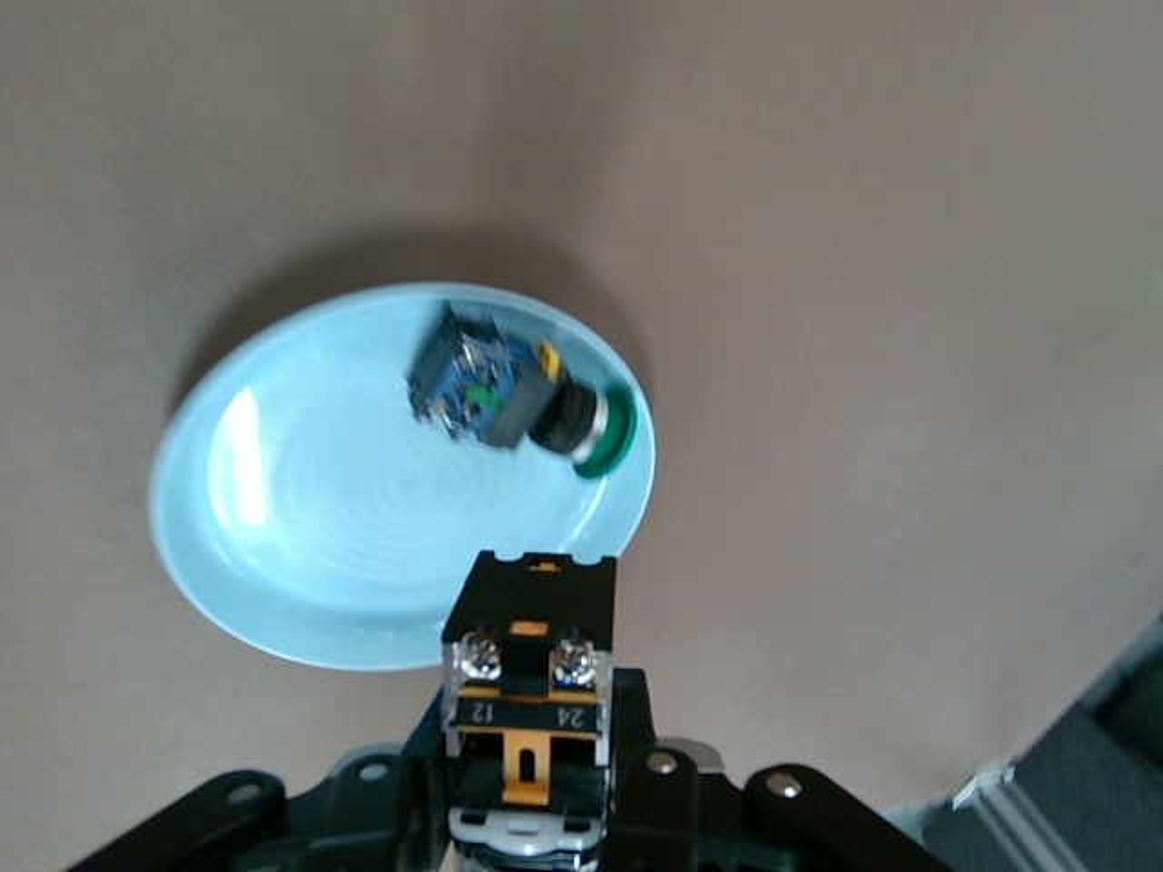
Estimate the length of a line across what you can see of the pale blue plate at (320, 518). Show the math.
Actual size ≈ 17.6 cm
Edge pixels: (186, 594), (606, 344)
Apparent size = √((606 - 186)² + (594 - 344)²) = 489 px
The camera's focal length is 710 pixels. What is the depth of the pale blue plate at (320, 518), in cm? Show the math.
Depth = focal length · actual size / apparent size = 710 · 17.6 / 489 = 25.6 cm
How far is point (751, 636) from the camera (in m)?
0.434
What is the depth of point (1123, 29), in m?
0.262
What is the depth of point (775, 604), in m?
0.420
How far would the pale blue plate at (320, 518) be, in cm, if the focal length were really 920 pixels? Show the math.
Depth = focal length · actual size / apparent size = 920 · 17.6 / 489 = 33.1 cm
